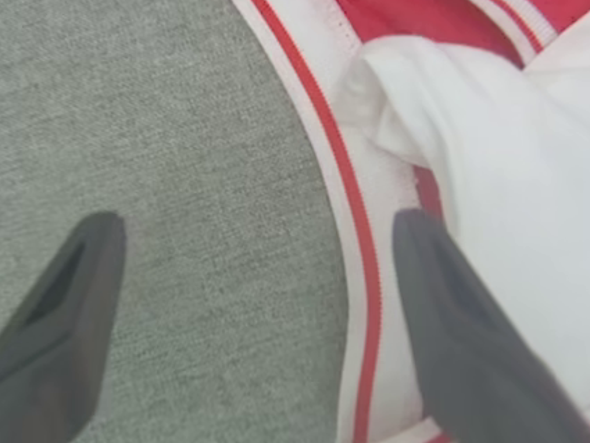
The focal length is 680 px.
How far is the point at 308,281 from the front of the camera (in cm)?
17.6

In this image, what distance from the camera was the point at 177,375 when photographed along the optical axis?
0.568ft

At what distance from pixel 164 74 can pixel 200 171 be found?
29 mm

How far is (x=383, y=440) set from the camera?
168 mm

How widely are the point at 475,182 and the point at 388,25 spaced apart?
5.8cm

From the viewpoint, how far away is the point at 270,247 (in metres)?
0.177

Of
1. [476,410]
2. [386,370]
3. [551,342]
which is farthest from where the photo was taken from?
[386,370]

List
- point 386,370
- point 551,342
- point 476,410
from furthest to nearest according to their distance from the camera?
1. point 386,370
2. point 551,342
3. point 476,410

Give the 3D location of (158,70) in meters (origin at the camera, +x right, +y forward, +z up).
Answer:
(-0.037, 0.184, 0.042)

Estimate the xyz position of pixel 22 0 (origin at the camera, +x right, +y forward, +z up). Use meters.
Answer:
(-0.077, 0.189, 0.063)

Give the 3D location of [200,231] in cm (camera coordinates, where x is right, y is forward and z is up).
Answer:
(-2.4, 17.8, -0.2)

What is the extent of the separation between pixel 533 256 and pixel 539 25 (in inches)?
2.64

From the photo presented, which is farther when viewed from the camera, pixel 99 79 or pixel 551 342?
pixel 99 79

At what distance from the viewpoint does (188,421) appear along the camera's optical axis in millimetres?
172

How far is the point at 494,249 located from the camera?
14.7 cm

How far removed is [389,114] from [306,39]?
0.034m

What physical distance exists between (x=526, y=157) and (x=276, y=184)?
0.063m

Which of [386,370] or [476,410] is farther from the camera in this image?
[386,370]

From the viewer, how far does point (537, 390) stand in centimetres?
7.4

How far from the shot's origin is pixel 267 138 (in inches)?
7.12

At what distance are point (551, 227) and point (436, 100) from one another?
1.46 inches

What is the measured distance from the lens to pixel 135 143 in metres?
0.181
